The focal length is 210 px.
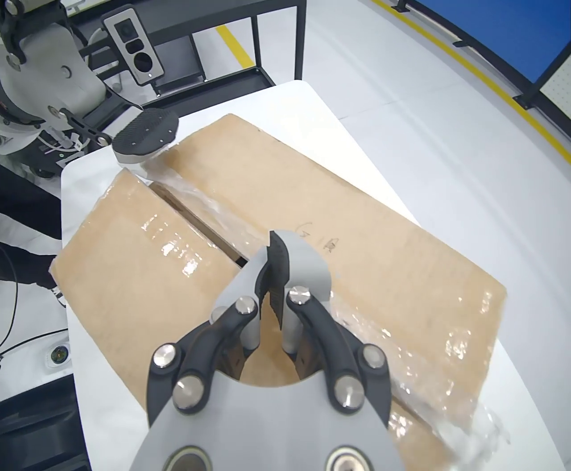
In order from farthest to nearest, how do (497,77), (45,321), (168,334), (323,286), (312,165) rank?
(497,77) > (45,321) > (312,165) > (168,334) > (323,286)

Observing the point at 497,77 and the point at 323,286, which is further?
the point at 497,77

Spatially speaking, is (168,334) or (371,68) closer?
(168,334)

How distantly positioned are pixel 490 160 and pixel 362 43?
3.930 feet

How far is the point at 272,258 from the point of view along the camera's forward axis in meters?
0.11

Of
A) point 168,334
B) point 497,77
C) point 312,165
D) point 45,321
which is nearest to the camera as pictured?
point 168,334

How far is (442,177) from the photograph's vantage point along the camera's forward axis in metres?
1.01

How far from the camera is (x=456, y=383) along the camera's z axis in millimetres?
130

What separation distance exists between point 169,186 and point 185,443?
197mm

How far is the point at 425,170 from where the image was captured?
1.03 m

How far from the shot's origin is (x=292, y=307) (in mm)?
80

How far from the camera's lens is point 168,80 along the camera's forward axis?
54.99 inches

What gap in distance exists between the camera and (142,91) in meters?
1.47

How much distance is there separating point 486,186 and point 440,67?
94.8 cm

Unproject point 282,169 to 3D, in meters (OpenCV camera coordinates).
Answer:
(0.005, -0.065, 0.204)

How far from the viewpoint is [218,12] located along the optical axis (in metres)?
0.46

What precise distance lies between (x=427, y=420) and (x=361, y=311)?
7.3 centimetres

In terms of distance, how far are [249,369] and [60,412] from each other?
795 millimetres

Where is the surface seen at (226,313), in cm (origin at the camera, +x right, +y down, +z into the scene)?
(-1.9, 2.8, 8.1)

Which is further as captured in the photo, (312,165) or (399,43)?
(399,43)

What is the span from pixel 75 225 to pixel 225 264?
0.40m

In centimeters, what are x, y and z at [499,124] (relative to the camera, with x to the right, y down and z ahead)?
(128.2, -66.8, 110.7)

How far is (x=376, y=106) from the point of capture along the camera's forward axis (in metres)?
1.20
